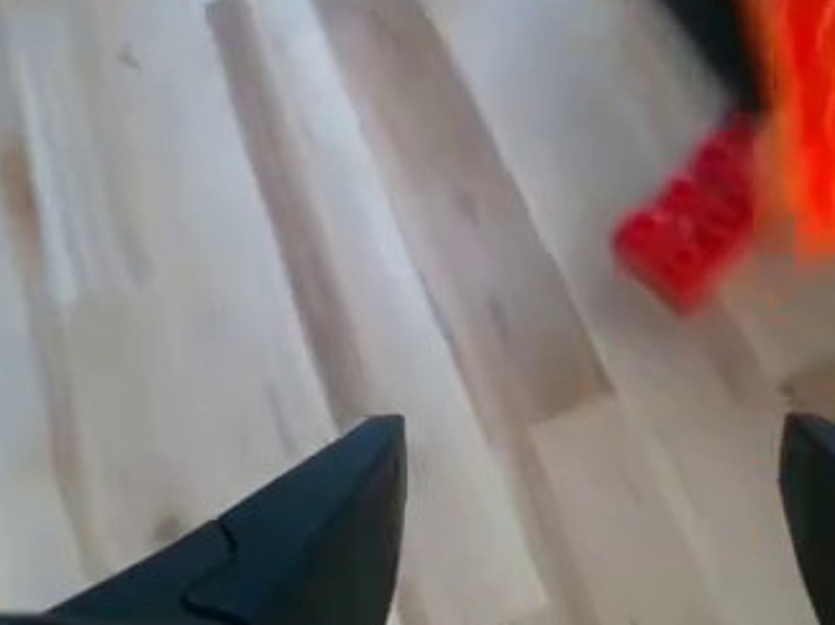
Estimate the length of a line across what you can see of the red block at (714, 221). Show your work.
Actual size ≈ 3.2 cm
Edges: (671, 178), (743, 250)
Apparent size = √((743 - 671)² + (250 - 178)²) = 102 px
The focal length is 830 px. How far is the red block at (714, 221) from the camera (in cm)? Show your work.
Distance = focal length · actual size / apparent size = 830 · 3.2 / 102 = 26.0 cm
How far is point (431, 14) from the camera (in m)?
0.328
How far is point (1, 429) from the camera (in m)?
0.296
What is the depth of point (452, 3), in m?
0.329
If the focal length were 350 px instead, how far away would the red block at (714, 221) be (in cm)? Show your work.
Distance = focal length · actual size / apparent size = 350 · 3.2 / 102 = 11.0 cm
